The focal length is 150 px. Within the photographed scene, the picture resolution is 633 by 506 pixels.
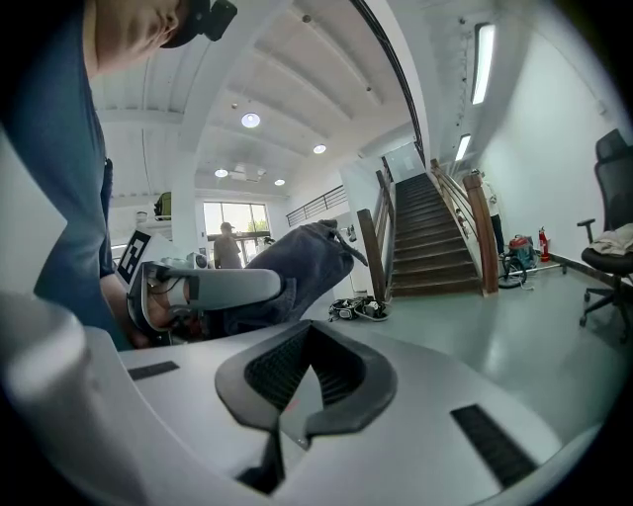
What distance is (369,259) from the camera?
1971 millimetres

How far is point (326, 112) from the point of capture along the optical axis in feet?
14.650

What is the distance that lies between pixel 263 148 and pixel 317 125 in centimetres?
241.0

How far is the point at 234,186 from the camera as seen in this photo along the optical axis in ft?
20.920

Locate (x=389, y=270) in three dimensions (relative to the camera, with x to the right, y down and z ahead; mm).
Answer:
(1182, 343, 2240)

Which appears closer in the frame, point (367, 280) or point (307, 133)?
point (367, 280)

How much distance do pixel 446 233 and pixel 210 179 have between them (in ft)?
27.034

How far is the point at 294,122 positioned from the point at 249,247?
613.3 cm

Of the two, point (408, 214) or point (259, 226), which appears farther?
point (259, 226)

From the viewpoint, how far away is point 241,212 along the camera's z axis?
7447mm

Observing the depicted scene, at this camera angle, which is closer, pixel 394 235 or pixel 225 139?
pixel 394 235

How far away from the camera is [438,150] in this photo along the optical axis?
2275 millimetres

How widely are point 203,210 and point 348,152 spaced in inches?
275.73

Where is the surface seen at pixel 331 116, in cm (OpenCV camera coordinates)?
(64.5, -516.4, 467.3)

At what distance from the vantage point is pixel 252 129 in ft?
14.154

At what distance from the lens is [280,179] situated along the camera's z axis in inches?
283.65

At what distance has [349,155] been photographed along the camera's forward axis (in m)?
5.773
